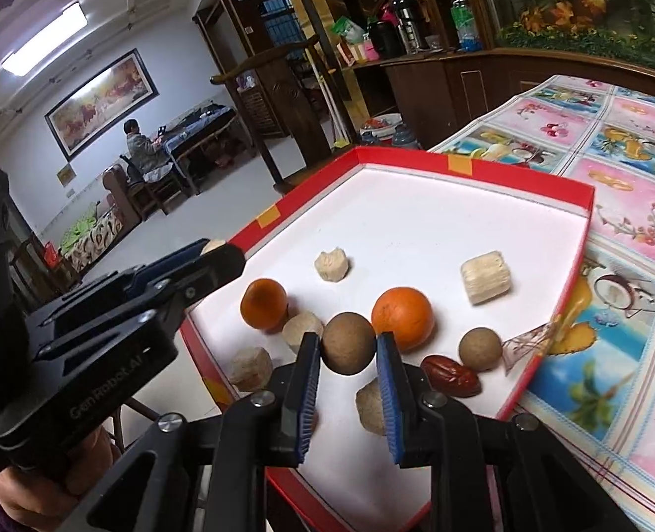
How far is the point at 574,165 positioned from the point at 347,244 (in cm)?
26.3

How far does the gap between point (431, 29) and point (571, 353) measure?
1.857 meters

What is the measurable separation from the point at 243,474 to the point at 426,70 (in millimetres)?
1623

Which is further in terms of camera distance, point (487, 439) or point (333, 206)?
point (333, 206)

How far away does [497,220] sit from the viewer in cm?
20.5

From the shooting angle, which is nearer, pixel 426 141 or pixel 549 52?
pixel 549 52

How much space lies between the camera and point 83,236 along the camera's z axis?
10.676 feet

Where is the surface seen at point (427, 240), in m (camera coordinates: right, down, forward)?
(0.074, -0.019, 0.218)

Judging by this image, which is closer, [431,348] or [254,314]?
[431,348]

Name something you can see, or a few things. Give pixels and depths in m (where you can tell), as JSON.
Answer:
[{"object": "brown round fruit", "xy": [349, 343], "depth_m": 0.113}, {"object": "red date", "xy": [451, 375], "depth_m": 0.128}, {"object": "flowery cloth", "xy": [647, 336]}, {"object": "person", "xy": [138, 147], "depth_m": 3.060}]

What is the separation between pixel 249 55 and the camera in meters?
2.903

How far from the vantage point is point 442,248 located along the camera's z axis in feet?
0.676

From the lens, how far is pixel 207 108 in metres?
3.487

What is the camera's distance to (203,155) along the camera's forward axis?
3520 mm

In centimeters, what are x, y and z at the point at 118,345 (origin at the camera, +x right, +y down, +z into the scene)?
(-6.4, 2.4, 7.5)

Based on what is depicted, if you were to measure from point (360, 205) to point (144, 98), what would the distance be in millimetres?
5061

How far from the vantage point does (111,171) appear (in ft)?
10.303

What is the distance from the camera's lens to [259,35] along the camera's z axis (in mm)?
2740
